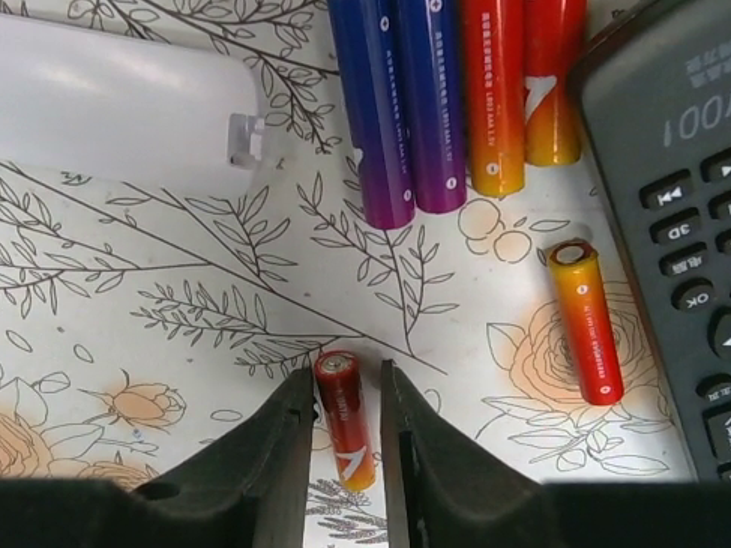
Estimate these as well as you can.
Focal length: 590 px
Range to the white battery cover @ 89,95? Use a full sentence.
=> From the lens, the white battery cover @ 89,95 is about 11.0cm away.
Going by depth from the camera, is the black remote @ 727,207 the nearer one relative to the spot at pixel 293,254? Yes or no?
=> yes
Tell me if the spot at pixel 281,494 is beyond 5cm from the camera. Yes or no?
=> yes
